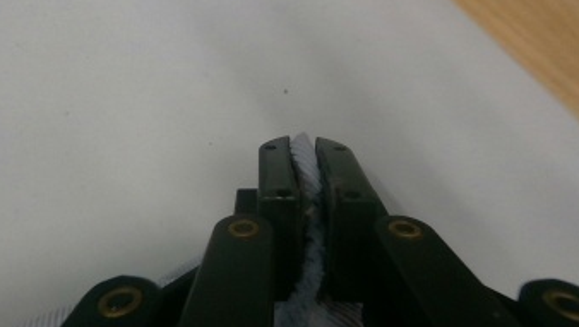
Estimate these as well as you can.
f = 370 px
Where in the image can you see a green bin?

The camera can't see the green bin from here.

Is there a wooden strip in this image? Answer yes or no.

Yes.

